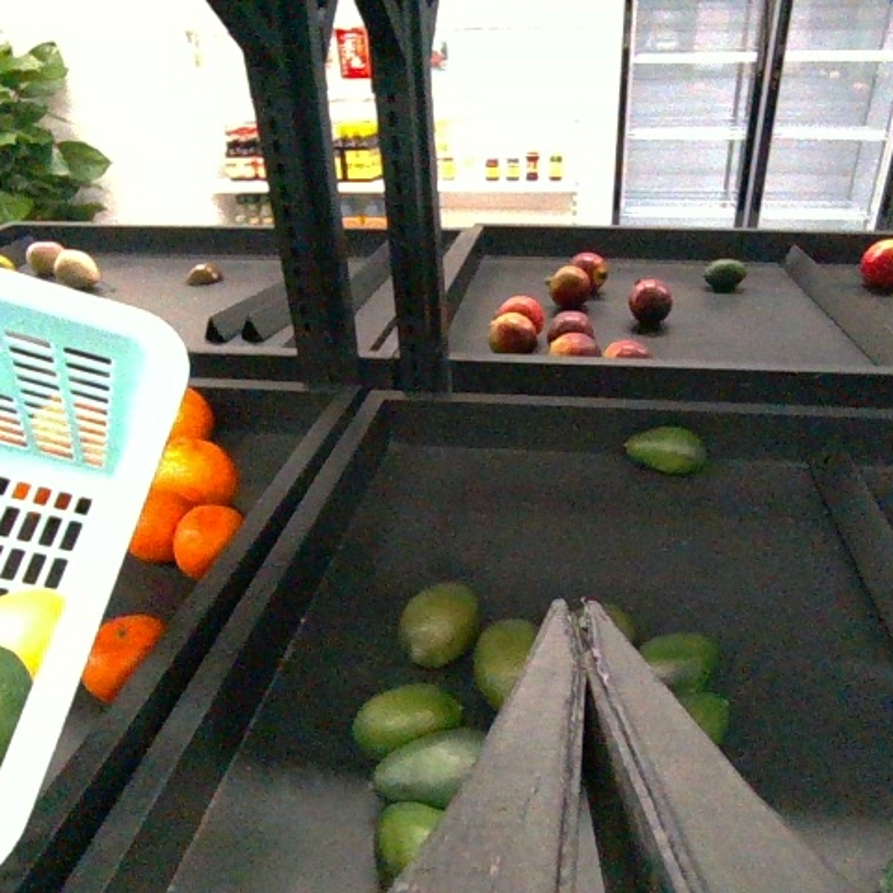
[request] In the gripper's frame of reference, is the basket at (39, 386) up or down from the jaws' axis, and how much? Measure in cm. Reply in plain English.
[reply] In gripper coordinates, the vertical correction needed to align with the basket at (39, 386) is 11.2 cm down.
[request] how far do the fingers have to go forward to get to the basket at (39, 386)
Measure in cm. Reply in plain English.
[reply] The gripper's remaining advance to be level with the basket at (39, 386) is 31.8 cm.
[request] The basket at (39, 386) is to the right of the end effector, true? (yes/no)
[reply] no
